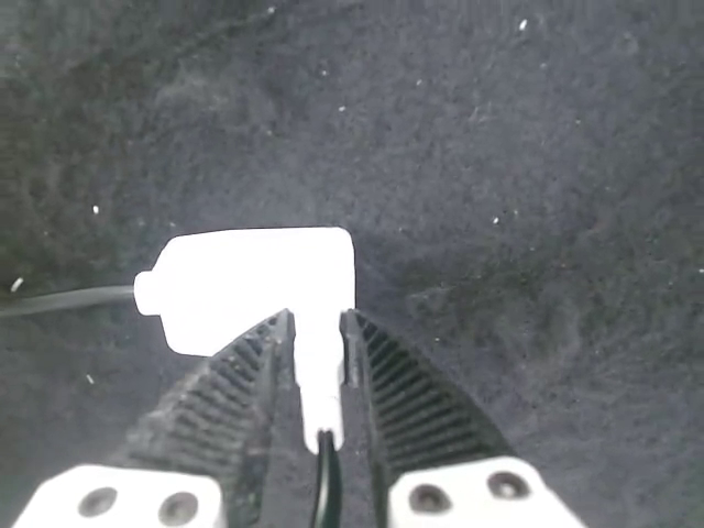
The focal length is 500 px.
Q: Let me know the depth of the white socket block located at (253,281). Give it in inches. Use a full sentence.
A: The white socket block located at (253,281) is at a depth of 5.2in.
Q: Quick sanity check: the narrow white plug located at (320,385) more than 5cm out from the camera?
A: Yes
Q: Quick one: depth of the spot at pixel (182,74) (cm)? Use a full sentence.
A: Seen from the camera, the spot at pixel (182,74) lies at a depth of 11.2cm.
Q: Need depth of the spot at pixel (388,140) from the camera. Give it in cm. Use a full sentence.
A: From the lens, the spot at pixel (388,140) is about 11.8cm away.
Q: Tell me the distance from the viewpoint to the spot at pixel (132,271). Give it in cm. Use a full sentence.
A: In this image, the depth of the spot at pixel (132,271) is roughly 13.8cm.
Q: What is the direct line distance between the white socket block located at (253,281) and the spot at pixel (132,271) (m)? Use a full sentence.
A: The white socket block located at (253,281) and the spot at pixel (132,271) sit about 0.035m from each other.
